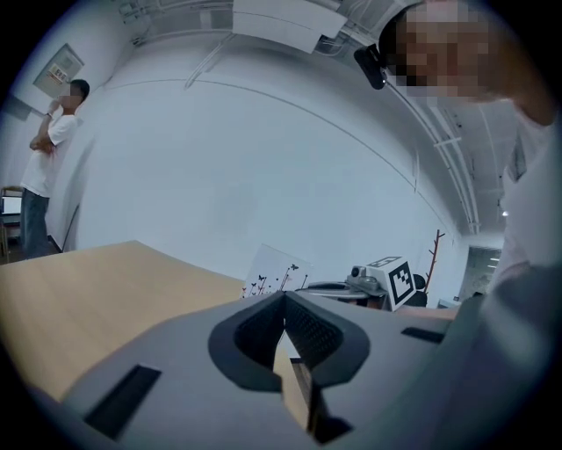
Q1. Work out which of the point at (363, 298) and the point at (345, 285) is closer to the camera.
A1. Pretty sure it's the point at (363, 298).

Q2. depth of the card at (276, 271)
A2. About 19.2 centimeters from the camera.

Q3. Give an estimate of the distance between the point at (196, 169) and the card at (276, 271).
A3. roughly 83.4 centimeters

